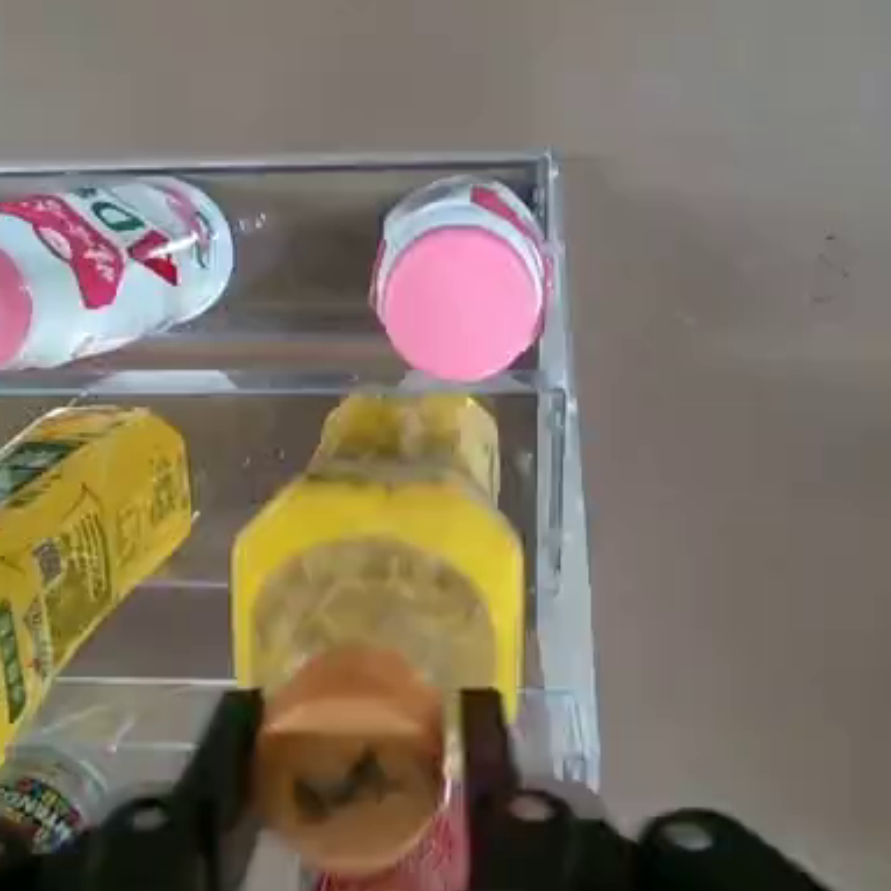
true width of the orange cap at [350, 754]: 1.1 inches
